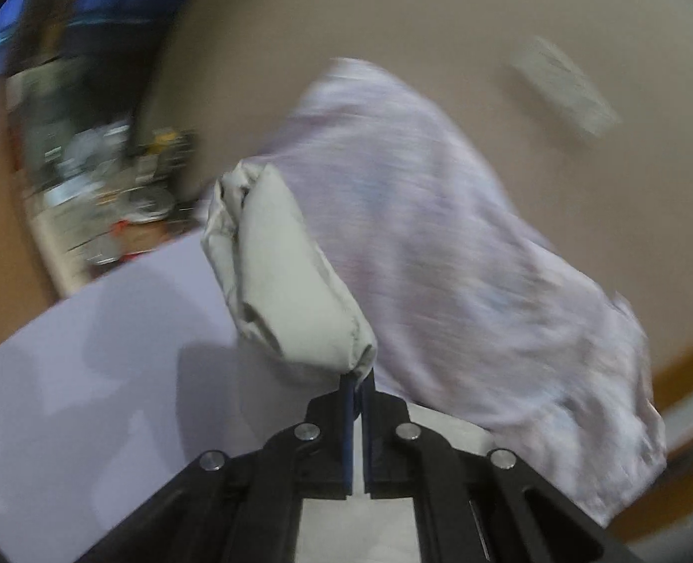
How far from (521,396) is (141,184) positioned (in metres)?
0.98

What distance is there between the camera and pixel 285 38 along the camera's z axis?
466mm

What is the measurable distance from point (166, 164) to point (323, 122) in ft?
1.71

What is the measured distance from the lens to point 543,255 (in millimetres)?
360

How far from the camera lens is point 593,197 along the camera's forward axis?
14.81 inches

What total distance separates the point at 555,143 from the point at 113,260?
82.3 centimetres

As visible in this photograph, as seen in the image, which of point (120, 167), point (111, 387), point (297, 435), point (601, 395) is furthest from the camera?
point (120, 167)

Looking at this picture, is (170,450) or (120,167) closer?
(170,450)

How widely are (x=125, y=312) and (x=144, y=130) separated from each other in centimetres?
57.7

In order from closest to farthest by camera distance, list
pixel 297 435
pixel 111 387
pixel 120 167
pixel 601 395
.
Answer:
pixel 297 435, pixel 111 387, pixel 601 395, pixel 120 167

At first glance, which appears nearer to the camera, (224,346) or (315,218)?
(224,346)

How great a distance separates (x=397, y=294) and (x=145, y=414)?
31.9 centimetres

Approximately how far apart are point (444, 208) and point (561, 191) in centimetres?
23.8

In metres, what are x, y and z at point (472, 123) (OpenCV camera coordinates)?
(0.197, -0.255, 0.415)

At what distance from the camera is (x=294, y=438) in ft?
0.25

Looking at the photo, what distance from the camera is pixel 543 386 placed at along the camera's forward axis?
0.41 meters

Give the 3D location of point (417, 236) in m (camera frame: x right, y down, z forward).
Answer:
(0.087, -0.055, 0.370)

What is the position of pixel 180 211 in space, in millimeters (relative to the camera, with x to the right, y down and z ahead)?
(-440, -188, 715)

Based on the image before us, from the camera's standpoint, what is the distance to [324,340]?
0.10 meters

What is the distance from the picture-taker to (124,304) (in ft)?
0.87

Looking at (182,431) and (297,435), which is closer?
(297,435)

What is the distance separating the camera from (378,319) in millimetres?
406

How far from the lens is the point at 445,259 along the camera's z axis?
36.3cm
